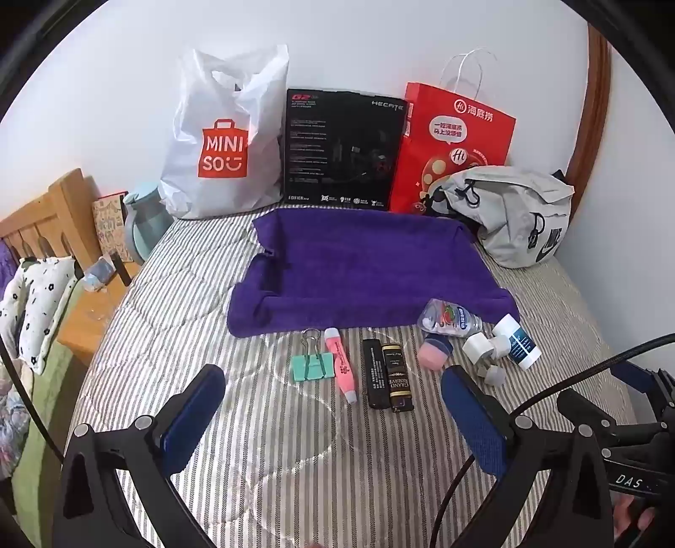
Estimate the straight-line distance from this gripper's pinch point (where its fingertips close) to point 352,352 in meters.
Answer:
0.154

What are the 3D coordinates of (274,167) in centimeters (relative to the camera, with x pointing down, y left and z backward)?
(-23.2, 11.0, -43.1)

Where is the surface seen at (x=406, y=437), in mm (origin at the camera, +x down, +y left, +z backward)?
(138, -70, -213)

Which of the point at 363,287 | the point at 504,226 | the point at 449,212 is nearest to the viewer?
the point at 363,287

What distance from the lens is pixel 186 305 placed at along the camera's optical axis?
30.4 centimetres

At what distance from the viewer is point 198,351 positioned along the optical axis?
0.853 feet

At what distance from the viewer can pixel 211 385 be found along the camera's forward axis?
0.089 metres

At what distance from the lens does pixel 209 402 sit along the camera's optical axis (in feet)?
0.282

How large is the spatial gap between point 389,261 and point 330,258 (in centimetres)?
9.2

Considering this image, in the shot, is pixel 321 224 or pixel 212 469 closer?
pixel 212 469

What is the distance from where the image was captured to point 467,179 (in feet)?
1.220

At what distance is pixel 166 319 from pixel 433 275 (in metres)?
0.387

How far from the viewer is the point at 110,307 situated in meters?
0.456

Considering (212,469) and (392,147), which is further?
(392,147)

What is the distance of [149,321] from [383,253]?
1.182ft

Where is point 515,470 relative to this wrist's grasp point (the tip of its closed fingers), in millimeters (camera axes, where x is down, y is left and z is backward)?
(12, -49, 87)

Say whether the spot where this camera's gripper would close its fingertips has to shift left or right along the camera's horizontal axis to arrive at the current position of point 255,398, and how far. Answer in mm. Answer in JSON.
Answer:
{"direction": "left", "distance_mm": 77}

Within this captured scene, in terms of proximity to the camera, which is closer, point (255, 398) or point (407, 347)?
point (255, 398)

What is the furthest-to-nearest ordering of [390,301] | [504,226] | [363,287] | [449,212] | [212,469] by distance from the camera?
[449,212]
[504,226]
[363,287]
[390,301]
[212,469]

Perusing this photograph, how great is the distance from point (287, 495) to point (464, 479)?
0.548 ft

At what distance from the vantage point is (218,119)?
0.313m

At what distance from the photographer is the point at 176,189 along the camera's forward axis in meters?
0.392

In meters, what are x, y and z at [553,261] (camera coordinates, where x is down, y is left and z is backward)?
(-0.078, -0.551, -0.471)

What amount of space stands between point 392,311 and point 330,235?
0.621 ft

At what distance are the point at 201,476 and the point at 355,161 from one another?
515 millimetres

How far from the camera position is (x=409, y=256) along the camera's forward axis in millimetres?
402

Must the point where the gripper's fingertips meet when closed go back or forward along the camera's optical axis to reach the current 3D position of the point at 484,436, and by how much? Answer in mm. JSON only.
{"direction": "back", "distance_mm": 65}
